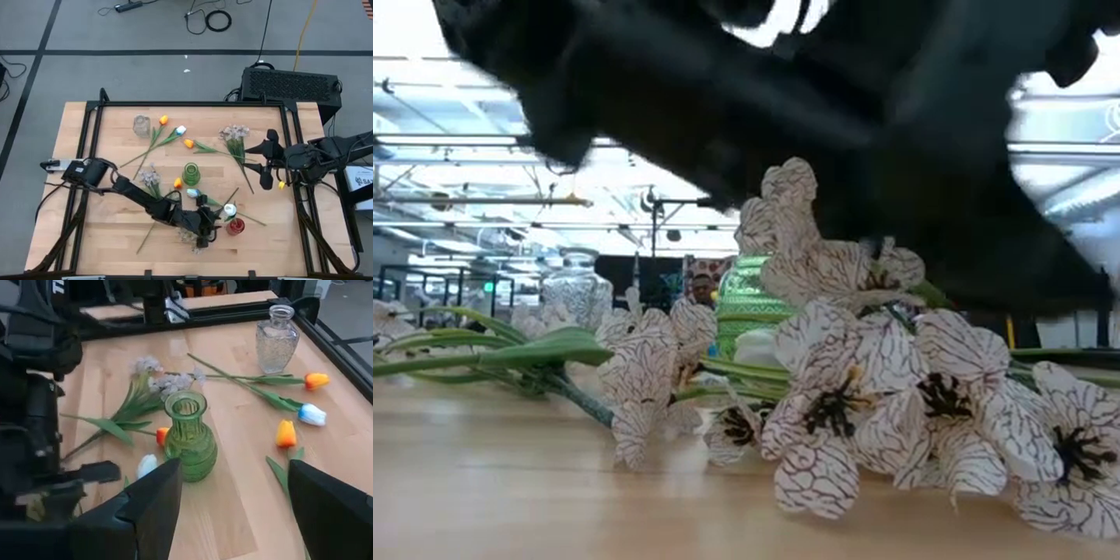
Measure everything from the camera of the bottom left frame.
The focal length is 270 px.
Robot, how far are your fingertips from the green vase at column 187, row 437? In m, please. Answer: 0.221m.
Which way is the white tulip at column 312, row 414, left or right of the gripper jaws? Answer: Right.
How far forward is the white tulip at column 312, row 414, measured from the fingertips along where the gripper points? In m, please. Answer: 0.327m.
